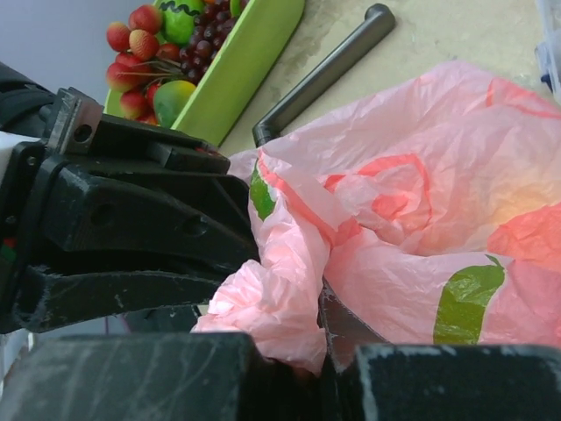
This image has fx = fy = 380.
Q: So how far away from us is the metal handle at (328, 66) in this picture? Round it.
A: 15 in
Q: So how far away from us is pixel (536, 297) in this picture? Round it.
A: 6 in
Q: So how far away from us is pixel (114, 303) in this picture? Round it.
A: 5 in
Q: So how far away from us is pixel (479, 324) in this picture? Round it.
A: 6 in
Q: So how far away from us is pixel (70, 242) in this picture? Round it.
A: 4 in
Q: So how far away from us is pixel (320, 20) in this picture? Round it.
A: 18 in
